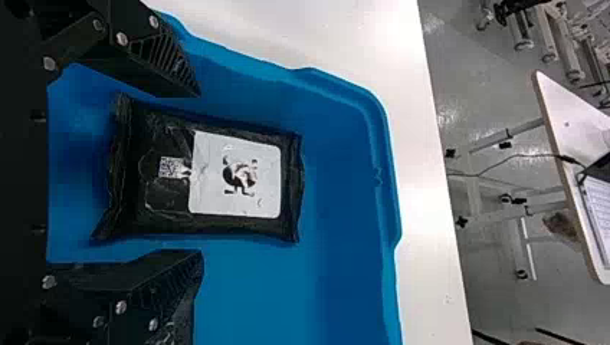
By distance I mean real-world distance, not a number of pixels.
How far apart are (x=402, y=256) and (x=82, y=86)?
0.316 m

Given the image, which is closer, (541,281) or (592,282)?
(541,281)

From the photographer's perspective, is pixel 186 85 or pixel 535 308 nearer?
pixel 186 85

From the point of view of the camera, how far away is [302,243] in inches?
10.54

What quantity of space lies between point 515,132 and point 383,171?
1.022 meters

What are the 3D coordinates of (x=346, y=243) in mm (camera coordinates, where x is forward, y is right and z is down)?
(252, 29, 59)

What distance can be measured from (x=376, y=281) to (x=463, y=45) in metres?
2.579

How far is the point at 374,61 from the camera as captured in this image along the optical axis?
39.8cm

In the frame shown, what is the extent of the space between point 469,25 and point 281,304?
113.12 inches

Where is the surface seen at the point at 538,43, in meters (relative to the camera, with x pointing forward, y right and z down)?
(3.200, 2.366, -1.318)

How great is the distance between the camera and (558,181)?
2.606m

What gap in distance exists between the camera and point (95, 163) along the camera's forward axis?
7.79 inches

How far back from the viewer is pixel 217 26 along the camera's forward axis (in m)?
0.286

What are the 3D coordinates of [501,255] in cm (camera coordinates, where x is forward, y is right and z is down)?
(179.8, 111.0, 48.9)

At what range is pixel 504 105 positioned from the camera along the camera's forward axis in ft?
7.914

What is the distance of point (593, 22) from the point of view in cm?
381.0

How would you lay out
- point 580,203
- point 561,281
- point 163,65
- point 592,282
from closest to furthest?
point 163,65 → point 580,203 → point 561,281 → point 592,282

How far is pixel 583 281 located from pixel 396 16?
2847mm

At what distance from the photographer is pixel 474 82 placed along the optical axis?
2241mm

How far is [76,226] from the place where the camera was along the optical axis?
185 mm

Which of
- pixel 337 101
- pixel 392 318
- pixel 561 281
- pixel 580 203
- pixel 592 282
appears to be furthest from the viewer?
pixel 592 282

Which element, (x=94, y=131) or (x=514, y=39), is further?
(x=514, y=39)

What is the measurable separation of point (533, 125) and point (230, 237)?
1097 millimetres
